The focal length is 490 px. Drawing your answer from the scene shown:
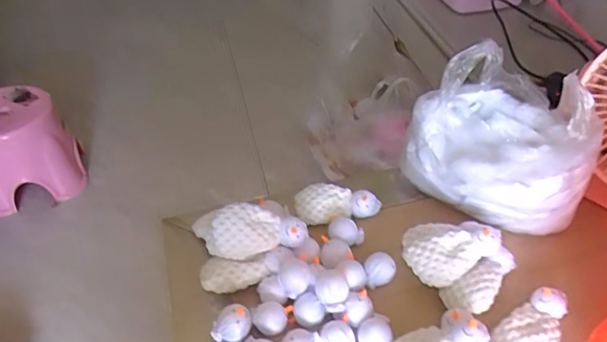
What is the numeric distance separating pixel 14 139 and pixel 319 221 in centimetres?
117.0

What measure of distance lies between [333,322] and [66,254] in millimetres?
1227

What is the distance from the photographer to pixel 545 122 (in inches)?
17.78

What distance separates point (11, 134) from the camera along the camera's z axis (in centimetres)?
130.5

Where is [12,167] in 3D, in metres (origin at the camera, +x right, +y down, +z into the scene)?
(-0.786, -0.009, 1.336)

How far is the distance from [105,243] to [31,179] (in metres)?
0.276

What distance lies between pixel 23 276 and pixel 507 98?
1.374 meters

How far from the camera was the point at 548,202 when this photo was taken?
410 millimetres

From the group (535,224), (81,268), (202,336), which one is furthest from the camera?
(81,268)

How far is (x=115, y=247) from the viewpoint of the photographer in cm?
135.9

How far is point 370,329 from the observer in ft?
1.194

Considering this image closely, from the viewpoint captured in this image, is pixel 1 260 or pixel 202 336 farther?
pixel 1 260

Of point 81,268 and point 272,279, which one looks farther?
point 81,268

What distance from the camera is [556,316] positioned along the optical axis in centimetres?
37.8

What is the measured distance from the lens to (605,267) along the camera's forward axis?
0.429m

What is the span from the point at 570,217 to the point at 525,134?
83 mm

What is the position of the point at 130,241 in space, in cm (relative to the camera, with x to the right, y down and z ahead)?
(-47.4, 19.4, 135.5)

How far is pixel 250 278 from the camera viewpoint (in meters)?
0.396

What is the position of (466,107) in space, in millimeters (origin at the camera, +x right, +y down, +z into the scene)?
(156, -60, 472)

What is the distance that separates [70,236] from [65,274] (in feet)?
0.346

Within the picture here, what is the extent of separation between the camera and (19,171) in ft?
4.431

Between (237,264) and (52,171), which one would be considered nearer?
(237,264)

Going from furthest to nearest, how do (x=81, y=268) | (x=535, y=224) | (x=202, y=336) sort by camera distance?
(x=81, y=268) > (x=535, y=224) > (x=202, y=336)
